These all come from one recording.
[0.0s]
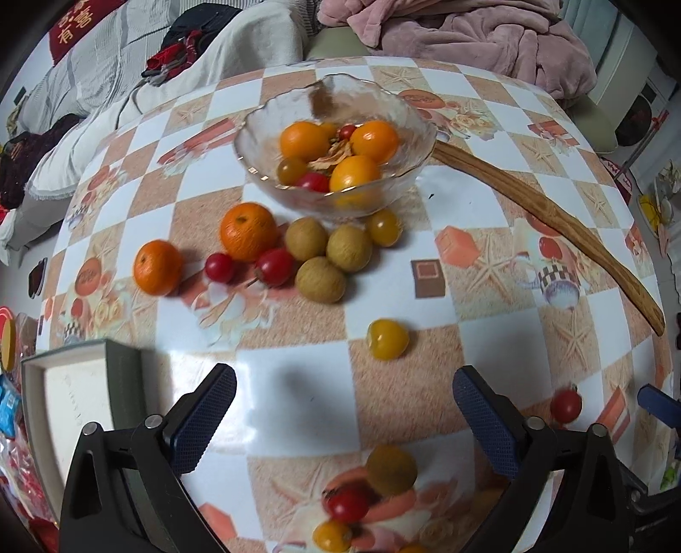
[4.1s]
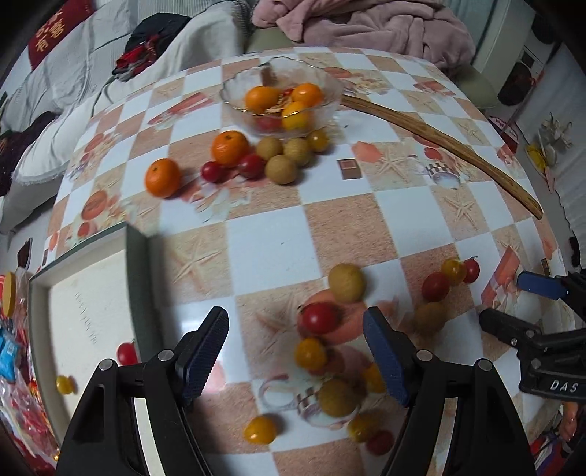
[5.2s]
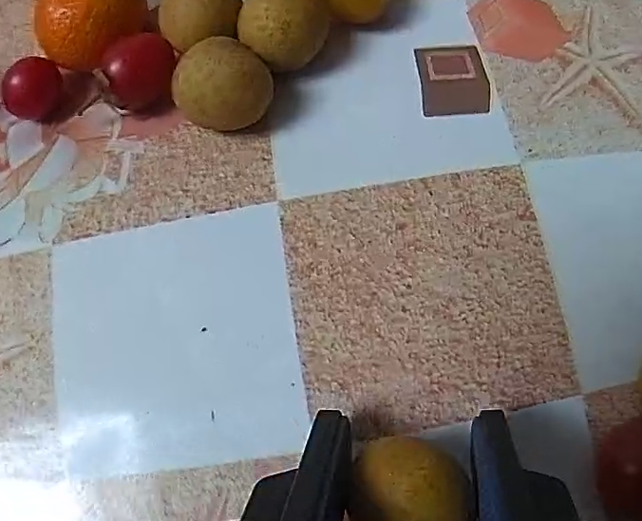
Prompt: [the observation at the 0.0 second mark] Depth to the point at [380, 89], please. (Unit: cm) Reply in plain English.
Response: The point at [380, 89] is at a depth of 15.3 centimetres.

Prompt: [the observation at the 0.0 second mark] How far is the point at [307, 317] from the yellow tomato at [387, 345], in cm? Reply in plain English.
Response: The distance of the point at [307, 317] from the yellow tomato at [387, 345] is about 4.9 centimetres.

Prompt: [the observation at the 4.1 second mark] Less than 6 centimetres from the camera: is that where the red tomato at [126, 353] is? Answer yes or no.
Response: No.

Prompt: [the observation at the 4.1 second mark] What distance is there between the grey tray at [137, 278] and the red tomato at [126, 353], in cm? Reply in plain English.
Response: The real-world distance between the grey tray at [137, 278] and the red tomato at [126, 353] is approximately 5.9 centimetres.

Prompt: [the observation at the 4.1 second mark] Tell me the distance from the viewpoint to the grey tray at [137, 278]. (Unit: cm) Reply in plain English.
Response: The camera is separated from the grey tray at [137, 278] by 14.0 centimetres.

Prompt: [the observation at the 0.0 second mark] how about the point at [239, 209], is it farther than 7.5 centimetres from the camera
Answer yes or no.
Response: Yes.

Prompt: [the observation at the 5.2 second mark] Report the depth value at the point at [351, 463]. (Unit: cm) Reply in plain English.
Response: The distance from the camera to the point at [351, 463] is 11.0 centimetres.

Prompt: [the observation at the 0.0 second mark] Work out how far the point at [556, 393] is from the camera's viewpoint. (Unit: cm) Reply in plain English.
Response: The point at [556, 393] sits 12.4 centimetres from the camera.

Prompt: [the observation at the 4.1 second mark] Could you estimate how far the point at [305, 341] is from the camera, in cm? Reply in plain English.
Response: In camera coordinates, the point at [305, 341] has a depth of 13.6 centimetres.

